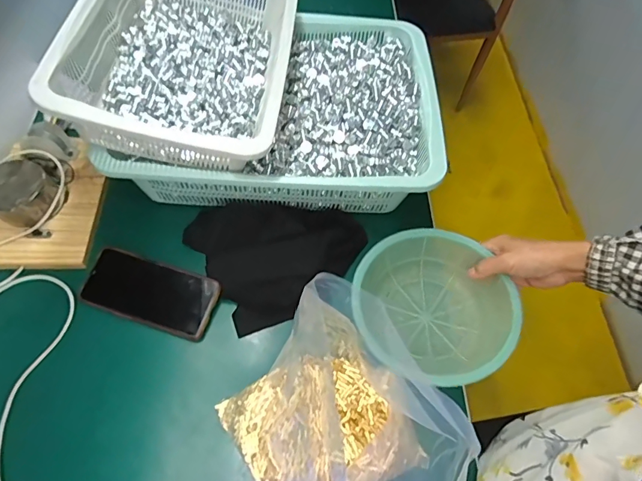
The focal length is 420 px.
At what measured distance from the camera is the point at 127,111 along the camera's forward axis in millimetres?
506

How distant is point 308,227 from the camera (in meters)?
0.54

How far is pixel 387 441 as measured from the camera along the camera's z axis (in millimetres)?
402

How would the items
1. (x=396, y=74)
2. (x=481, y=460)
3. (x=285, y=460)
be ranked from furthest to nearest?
(x=396, y=74), (x=481, y=460), (x=285, y=460)

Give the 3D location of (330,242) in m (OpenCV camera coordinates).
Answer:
(0.012, 0.003, 0.526)

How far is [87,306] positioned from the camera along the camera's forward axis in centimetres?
51.5

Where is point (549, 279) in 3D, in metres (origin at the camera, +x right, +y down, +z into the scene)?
(0.261, 0.044, 0.482)

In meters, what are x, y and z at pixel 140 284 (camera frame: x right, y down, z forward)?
(-0.228, 0.056, 0.533)

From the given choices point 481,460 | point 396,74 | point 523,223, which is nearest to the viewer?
point 481,460

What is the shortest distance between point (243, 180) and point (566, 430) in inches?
16.05

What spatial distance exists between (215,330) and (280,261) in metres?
0.12

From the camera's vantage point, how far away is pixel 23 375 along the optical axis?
46.9 cm

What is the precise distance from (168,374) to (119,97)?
13.69 inches

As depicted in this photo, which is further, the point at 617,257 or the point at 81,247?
the point at 81,247

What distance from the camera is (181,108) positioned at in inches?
21.33

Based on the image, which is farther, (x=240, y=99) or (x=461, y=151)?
(x=461, y=151)

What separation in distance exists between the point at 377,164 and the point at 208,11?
1.150ft

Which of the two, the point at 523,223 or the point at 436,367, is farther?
the point at 523,223

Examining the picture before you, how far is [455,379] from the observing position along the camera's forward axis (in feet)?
1.47

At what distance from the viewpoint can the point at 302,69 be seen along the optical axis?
61.1cm

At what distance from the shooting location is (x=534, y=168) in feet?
5.69

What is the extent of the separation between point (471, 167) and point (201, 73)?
55.65 inches

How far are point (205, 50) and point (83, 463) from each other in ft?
1.76
